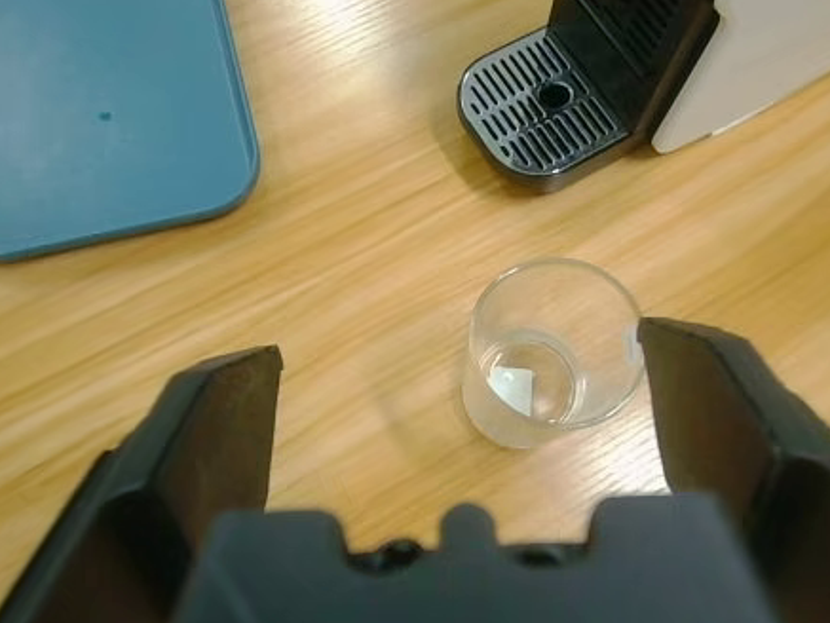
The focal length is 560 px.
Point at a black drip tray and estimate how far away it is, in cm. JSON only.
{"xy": [534, 113], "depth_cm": 31.6}
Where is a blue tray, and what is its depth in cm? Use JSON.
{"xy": [90, 118], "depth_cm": 31.8}
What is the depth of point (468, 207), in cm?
32.2
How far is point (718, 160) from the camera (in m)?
0.340
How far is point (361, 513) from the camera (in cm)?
27.9
